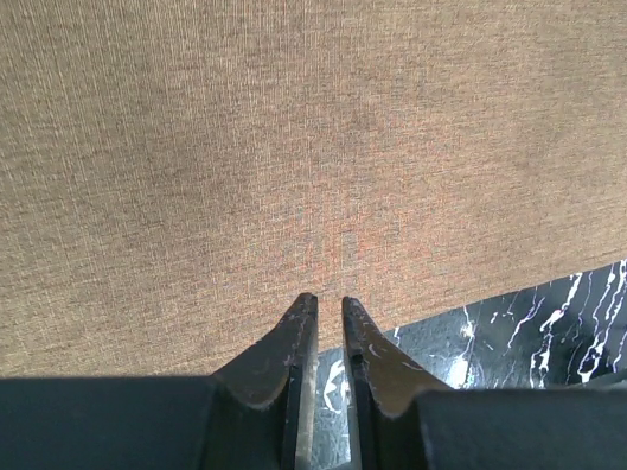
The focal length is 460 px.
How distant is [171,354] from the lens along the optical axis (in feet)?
0.73

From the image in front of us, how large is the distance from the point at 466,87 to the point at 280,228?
0.12m

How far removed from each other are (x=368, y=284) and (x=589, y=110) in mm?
169

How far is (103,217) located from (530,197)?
23.2 centimetres

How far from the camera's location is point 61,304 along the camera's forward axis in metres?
0.20

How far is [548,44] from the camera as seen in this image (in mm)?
238

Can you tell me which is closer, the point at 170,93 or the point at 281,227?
the point at 170,93

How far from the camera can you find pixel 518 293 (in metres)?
0.30

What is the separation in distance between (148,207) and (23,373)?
0.09 m

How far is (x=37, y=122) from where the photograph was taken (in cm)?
16.9

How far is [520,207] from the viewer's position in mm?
274

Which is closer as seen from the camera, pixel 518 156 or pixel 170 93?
pixel 170 93

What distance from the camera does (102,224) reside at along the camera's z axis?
19.0 centimetres

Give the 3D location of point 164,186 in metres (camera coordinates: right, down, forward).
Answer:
(-0.061, -0.020, 0.193)

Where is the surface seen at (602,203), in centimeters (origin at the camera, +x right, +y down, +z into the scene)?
(19.6, -2.1, 30.2)

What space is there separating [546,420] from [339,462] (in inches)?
11.70

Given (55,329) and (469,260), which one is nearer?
(55,329)

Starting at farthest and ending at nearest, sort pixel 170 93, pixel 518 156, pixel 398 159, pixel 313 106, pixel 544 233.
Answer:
pixel 544 233, pixel 518 156, pixel 398 159, pixel 313 106, pixel 170 93

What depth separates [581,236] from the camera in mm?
305

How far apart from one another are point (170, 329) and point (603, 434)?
0.21 m

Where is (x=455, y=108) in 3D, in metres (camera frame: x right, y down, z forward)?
(0.072, -0.064, 0.231)

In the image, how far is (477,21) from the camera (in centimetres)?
21.8

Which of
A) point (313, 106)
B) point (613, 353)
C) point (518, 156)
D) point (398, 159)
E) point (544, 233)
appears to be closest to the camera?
point (313, 106)
